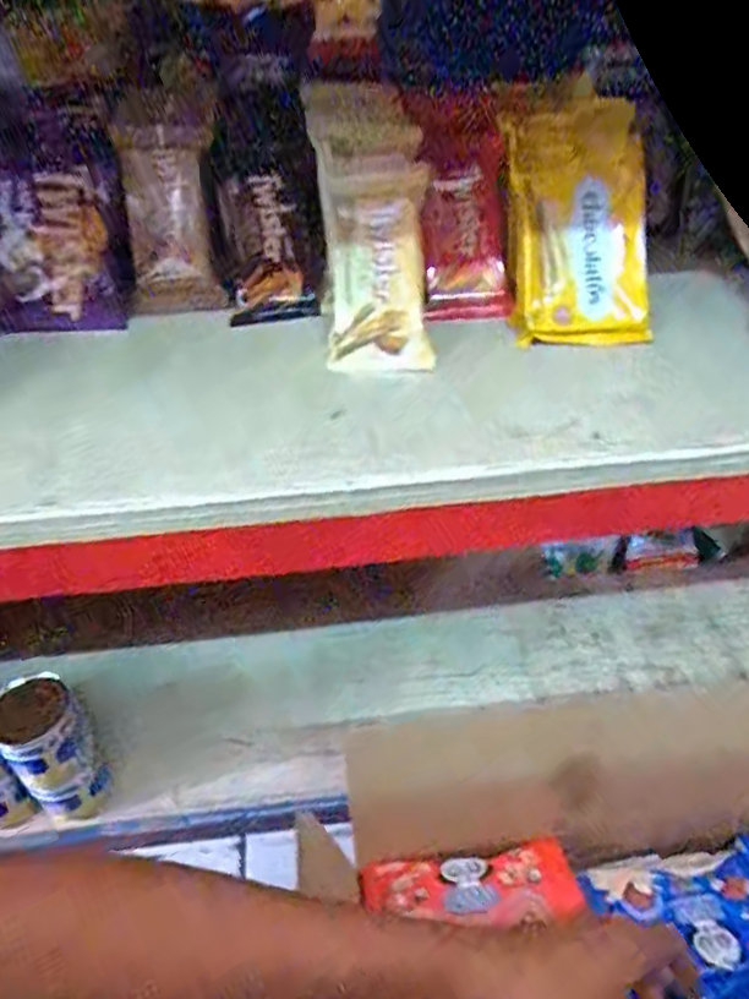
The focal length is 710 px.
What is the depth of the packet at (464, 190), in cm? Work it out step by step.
Edges: (449, 92), (474, 319)
Actual span ≈ 17.7 cm
Apparent span = √((474 − 449)² + (319 − 92)²) = 228 px
Depth = focal length × actual span ÷ apparent span = 710 × 17.7 ÷ 228 = 55.1 cm
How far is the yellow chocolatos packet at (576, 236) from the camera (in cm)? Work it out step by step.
Edges: (573, 97), (588, 345)
Actual span ≈ 18.8 cm
Apparent span = √((588 − 573)² + (345 − 97)²) = 248 px
Depth = focal length × actual span ÷ apparent span = 710 × 18.8 ÷ 248 = 53.8 cm
